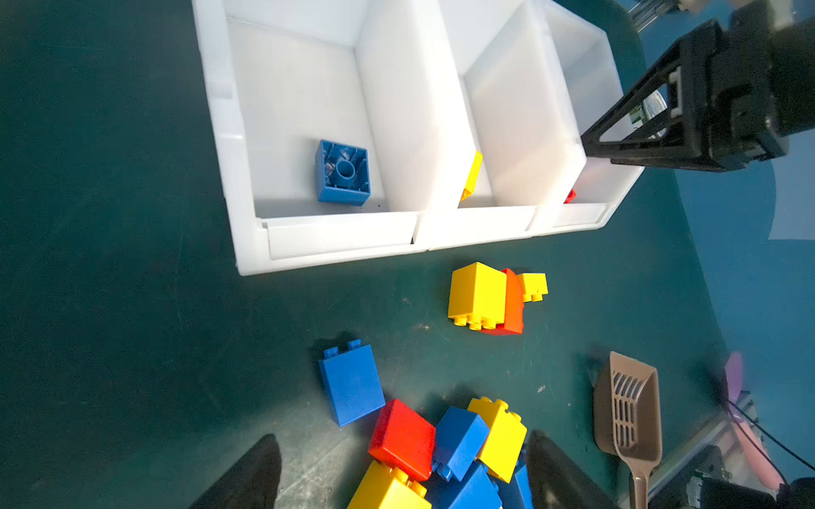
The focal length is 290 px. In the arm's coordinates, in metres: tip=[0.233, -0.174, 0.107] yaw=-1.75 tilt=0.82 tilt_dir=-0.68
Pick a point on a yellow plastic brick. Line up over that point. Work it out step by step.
Yellow plastic brick: at (386, 490)
Spot straight below the gripper: (334, 398)
Error right in the picture ≈ 0.029 m
Error up in the picture ≈ -0.047 m
Picture right, in the arm's axes = (cos(yaw), sin(yaw)) = (cos(-1.75), sin(-1.75)) = (-0.178, -0.984)
Picture up, in the arm's axes = (-sin(yaw), cos(yaw)) = (0.984, -0.178)
Move = error right × picture right + error up × picture up = 0.029 × (-0.178, -0.984) + (-0.047) × (0.984, -0.178) = (-0.051, -0.020) m
New position = tip + move = (0.233, -0.174) + (-0.051, -0.020) = (0.182, -0.194) m
Length of the move = √((-0.051)² + (-0.020)²) = 0.055 m
Lined up before the move (within 0.02 m)? 0.055 ≥ 0.02, so no
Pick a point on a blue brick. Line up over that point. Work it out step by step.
Blue brick: at (352, 386)
Spot straight below the gripper: (334, 398)
Error right in the picture ≈ 0.011 m
Error up in the picture ≈ 0.005 m
Picture right, in the arm's axes = (cos(yaw), sin(yaw)) = (cos(-1.75), sin(-1.75)) = (-0.178, -0.984)
Picture up, in the arm's axes = (-sin(yaw), cos(yaw)) = (0.984, -0.178)
Move = error right × picture right + error up × picture up = 0.011 × (-0.178, -0.984) + 0.005 × (0.984, -0.178) = (0.003, -0.012) m
New position = tip + move = (0.233, -0.174) + (0.003, -0.012) = (0.236, -0.186) m
Length of the move = √(0.003² + (-0.012)²) = 0.012 m
Lined up before the move (within 0.02 m)? 0.012 < 0.02, so yes
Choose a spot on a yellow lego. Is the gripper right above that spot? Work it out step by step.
Yellow lego: at (479, 283)
Spot straight below the gripper: (334, 398)
Error right in the picture ≈ 0.102 m
Error up in the picture ≈ 0.068 m
Picture right, in the arm's axes = (cos(yaw), sin(yaw)) = (cos(-1.75), sin(-1.75)) = (-0.178, -0.984)
Picture up, in the arm's axes = (-sin(yaw), cos(yaw)) = (0.984, -0.178)
Move = error right × picture right + error up × picture up = 0.102 × (-0.178, -0.984) + 0.068 × (0.984, -0.178) = (0.049, -0.112) m
New position = tip + move = (0.233, -0.174) + (0.049, -0.112) = (0.282, -0.286) m
Length of the move = √(0.049² + (-0.112)²) = 0.122 m
Lined up (within 0.02 m)? 0.122 ≥ 0.02, so no
